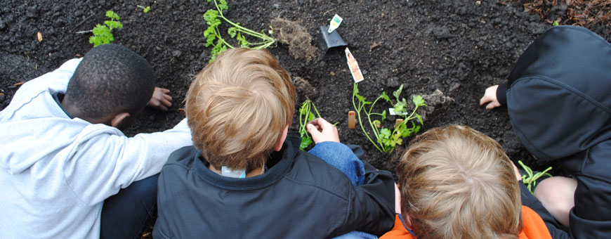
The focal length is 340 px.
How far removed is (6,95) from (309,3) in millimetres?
2406

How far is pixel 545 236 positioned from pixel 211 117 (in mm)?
1763

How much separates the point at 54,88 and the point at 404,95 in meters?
2.23

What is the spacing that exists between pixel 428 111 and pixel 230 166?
1.50 meters

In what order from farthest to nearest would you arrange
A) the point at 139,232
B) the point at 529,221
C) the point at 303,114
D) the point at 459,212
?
the point at 303,114, the point at 139,232, the point at 529,221, the point at 459,212

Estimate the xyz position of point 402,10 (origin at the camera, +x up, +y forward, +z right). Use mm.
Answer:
(855, 2686, 762)

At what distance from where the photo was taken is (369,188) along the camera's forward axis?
5.71 feet

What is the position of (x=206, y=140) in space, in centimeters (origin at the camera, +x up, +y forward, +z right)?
(-9, 144, -42)

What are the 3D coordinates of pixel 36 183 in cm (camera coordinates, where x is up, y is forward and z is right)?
(-31, 163, -128)

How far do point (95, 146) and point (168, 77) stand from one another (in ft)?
3.38

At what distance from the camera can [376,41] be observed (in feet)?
8.61

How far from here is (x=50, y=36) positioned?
267 cm

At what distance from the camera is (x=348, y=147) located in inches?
83.7

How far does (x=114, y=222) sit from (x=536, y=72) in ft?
8.39

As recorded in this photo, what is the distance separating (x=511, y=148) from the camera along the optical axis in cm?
246

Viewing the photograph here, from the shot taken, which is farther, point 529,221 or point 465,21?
point 465,21

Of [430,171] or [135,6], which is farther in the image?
[135,6]

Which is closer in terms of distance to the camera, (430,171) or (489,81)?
(430,171)

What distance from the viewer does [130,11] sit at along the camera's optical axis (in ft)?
8.88

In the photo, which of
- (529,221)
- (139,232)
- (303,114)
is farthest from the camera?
(303,114)

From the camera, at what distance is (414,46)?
2.60 metres

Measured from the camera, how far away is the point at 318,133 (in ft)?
7.42

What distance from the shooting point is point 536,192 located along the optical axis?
7.66 ft
